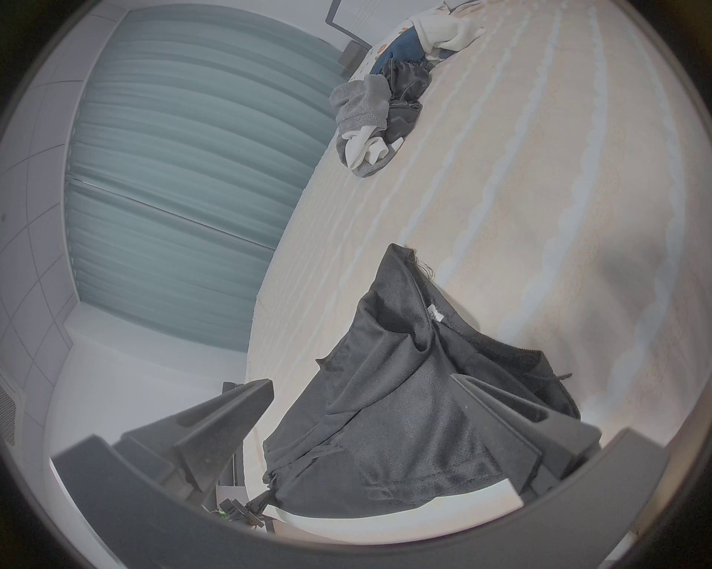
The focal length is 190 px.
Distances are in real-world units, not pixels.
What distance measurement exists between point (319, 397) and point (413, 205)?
303 millimetres

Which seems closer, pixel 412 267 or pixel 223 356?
pixel 412 267

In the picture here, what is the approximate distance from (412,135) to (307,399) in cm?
48.7

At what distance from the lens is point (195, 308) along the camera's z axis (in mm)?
1713

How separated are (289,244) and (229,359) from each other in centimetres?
214.4

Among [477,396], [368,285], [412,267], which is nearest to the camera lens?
[477,396]

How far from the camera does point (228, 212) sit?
1359 millimetres

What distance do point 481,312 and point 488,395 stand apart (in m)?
0.09

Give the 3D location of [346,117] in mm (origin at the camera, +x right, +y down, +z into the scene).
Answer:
(-17, -299, 278)

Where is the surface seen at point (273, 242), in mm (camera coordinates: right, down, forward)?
(-731, -370, 1616)

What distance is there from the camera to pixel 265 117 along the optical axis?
104.6cm

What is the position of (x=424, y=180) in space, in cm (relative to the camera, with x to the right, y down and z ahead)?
(9.0, -13.6, 22.5)

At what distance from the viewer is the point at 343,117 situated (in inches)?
11.09

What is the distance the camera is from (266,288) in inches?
44.44

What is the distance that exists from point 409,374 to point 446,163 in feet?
0.78

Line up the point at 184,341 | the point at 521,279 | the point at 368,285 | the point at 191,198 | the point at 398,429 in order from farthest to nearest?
the point at 184,341, the point at 191,198, the point at 368,285, the point at 398,429, the point at 521,279

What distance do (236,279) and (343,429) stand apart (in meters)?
1.91

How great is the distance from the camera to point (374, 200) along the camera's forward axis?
1.042ft

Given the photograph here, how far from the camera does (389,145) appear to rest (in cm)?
30.4

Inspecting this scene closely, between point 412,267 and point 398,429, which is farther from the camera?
point 412,267

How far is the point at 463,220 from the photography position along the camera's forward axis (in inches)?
6.47

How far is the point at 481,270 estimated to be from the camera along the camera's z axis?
5.50 inches

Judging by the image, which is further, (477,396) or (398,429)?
(398,429)
